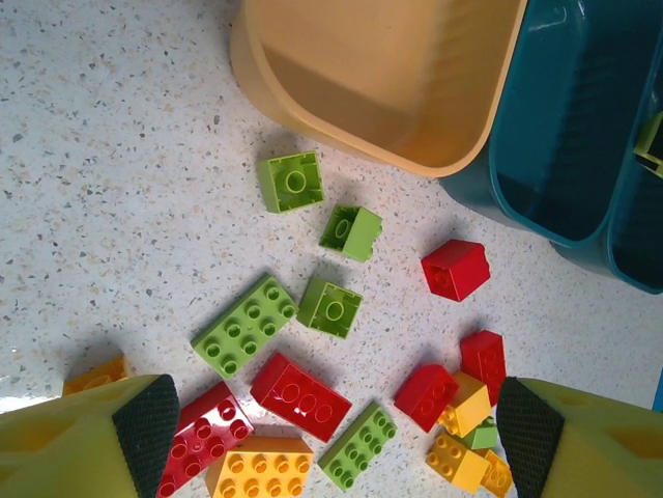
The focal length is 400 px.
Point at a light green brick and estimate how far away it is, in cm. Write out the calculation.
Pixel: (363, 441)
Edges: (330, 478), (387, 415)
Apparent size = √((387 - 330)² + (478 - 415)²) = 85 px
Physical size ≈ 6.2 cm
Distance from the camera = focal length × physical size / apparent size = 400 × 6.2 / 85 = 29.2 cm
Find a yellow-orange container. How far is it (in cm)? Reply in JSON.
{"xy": [395, 82], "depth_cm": 28.5}
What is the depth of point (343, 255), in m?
0.281
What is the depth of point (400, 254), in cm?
31.3
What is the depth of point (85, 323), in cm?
21.2
